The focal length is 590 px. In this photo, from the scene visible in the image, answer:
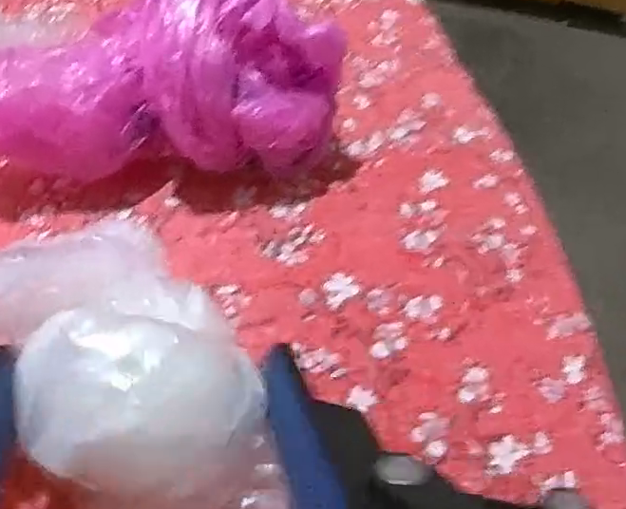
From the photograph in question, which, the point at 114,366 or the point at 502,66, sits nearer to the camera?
the point at 114,366

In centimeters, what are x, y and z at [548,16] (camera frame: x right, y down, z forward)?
(79.6, -71.4, 165.3)

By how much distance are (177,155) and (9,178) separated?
6.6 cm

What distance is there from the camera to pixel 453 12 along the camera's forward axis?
152.8 cm

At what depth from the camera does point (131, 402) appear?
9.4 cm

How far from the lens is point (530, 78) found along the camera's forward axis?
4.446ft

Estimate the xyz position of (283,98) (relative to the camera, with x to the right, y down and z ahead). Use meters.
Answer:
(-0.009, -0.051, 0.188)

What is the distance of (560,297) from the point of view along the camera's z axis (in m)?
0.198

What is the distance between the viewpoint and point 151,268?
12.8 centimetres

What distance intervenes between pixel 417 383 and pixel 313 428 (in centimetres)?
8.0

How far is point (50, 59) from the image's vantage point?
168mm

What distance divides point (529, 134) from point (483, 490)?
116.4 cm

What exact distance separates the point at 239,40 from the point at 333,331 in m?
0.097

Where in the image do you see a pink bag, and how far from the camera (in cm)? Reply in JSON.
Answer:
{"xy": [148, 84], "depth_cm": 17.3}

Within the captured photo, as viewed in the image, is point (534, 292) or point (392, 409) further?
point (534, 292)

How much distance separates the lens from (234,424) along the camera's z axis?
0.104 m

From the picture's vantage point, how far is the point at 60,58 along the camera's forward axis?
170 millimetres

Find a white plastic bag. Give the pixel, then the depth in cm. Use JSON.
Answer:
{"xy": [139, 416], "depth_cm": 9.4}

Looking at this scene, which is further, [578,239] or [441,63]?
[578,239]
